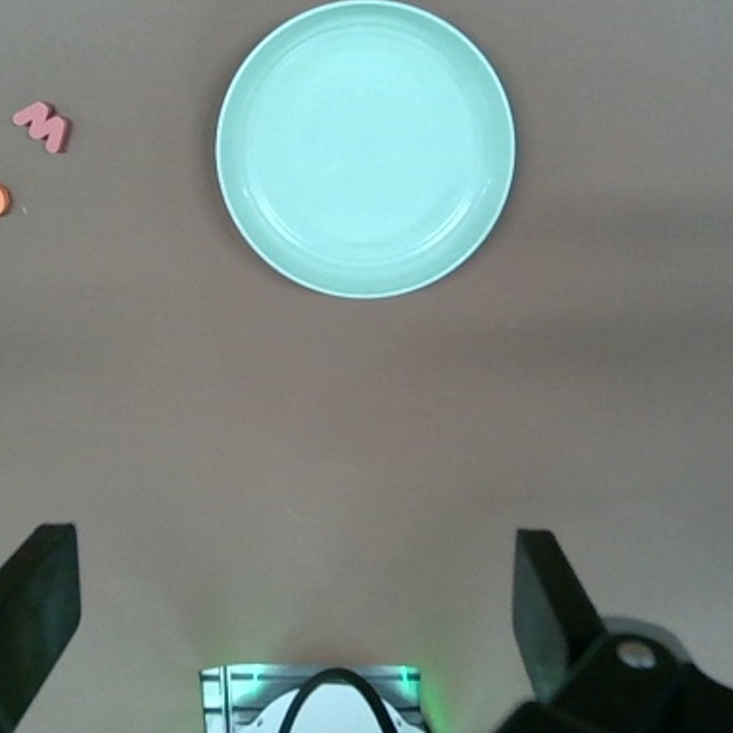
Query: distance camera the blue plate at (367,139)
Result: 510 millimeters
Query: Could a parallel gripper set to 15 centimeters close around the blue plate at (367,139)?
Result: no
